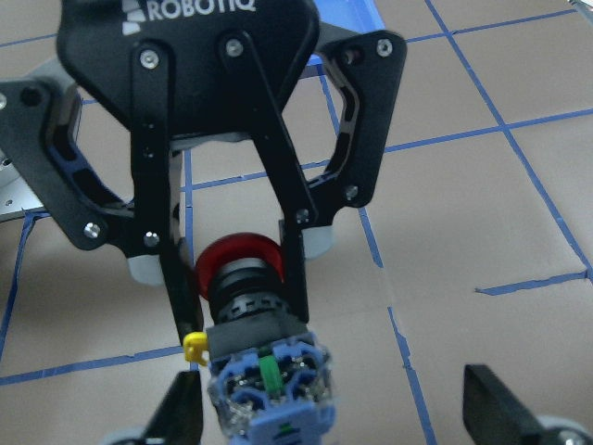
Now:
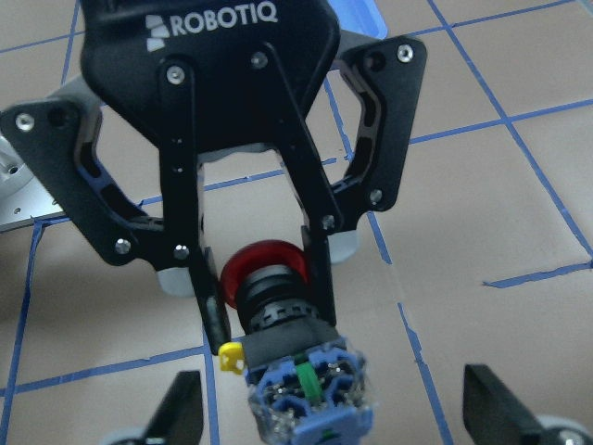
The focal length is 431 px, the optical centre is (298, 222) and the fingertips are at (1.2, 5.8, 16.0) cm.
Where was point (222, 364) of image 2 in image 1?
[187, 354]
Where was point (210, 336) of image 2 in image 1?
[179, 328]
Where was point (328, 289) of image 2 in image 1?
[302, 284]
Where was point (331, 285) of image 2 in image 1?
[304, 280]
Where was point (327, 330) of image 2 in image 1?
[295, 324]
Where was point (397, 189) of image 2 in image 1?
[373, 185]
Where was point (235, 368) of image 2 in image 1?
[201, 359]
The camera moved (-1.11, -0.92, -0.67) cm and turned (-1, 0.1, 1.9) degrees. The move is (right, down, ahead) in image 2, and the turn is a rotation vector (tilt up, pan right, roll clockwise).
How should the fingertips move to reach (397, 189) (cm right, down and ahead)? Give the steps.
In image 1: (373, 185)
Lens distortion: small
With the camera's turn undone = (373, 185) rotated by (1, -0.1, -1.9) degrees = (371, 175)
Parallax in x = 371 − 397 = -26 px
Pixels from centre = 371 − 298 = 73 px
Depth = (focal length × move right − pixels from centre × move ahead) / parallax = (431 × (-1.11) − 73 × (-0.67)) / (-26) = (-478.41 − (-48.91)) / (-26) = -429.5 / (-26) = 16.5 cm
Right of the camera = (x − centre x) × depth / focal length = (397 − 298) × 16.5 / 431 = 3.8 cm
Down from the camera = (y − centre y) × depth / focal length = (189 − 222) × 16.5 / 431 = -1.3 cm
Offset = (right, down, depth) − fingertips = (3.8, -1.3, 16.5) − (1.2, 5.8, 16.0) = (2.6, -7.1, 0.5) cm
Would closing now pinch that exact spot? no
